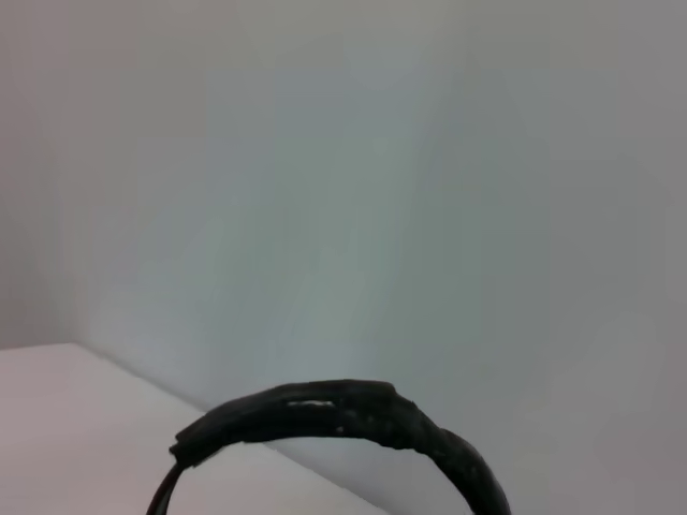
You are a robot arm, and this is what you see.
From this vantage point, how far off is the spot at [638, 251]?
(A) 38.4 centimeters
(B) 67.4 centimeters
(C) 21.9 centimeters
A

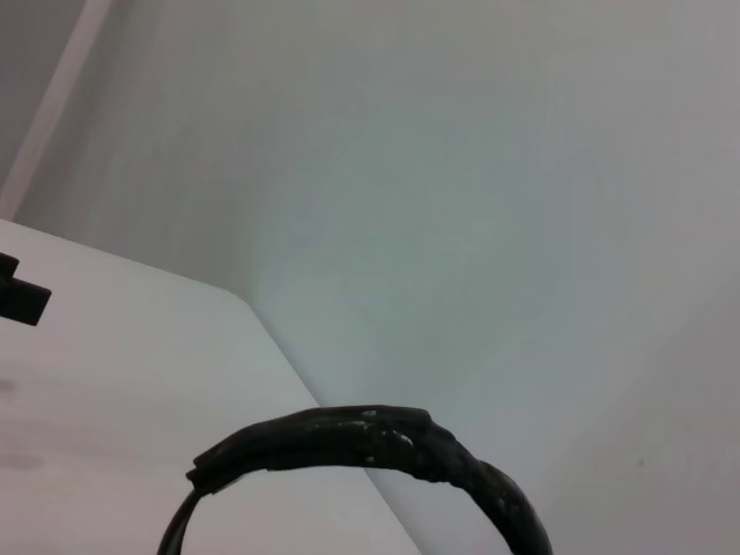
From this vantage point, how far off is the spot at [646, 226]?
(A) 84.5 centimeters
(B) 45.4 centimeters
B

